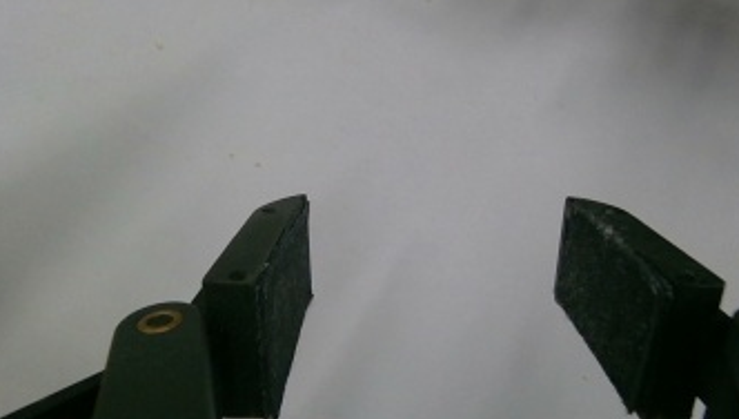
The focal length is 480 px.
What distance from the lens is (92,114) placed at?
0.200 metres

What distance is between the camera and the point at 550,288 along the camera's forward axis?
198mm

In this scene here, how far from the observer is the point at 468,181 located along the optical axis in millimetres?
215

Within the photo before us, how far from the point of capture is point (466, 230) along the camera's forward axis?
204mm

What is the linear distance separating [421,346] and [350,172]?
0.078 meters

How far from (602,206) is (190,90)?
17.8 centimetres

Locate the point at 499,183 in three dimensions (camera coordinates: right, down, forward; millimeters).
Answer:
(59, -11, 217)

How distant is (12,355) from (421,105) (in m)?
0.184

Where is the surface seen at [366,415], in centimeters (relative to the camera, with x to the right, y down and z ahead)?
(-0.1, 7.1, 16.4)

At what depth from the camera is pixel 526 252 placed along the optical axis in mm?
203

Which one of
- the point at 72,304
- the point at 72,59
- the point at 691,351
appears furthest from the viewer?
the point at 72,59

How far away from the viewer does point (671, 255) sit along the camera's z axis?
0.077 meters

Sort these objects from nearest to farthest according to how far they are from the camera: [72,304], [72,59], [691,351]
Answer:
[691,351] → [72,304] → [72,59]

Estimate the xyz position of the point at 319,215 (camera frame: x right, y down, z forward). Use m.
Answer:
(-0.020, 0.002, 0.196)

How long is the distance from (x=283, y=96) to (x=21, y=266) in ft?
0.389

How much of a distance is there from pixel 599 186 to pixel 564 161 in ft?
0.067

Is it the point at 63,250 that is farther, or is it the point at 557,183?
the point at 557,183

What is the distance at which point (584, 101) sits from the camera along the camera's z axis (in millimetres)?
249

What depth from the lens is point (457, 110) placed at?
23.2 cm

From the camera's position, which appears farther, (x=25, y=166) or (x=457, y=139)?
(x=457, y=139)

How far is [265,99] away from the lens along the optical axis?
0.714 feet

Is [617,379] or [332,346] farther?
[332,346]

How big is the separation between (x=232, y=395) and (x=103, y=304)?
0.116 m
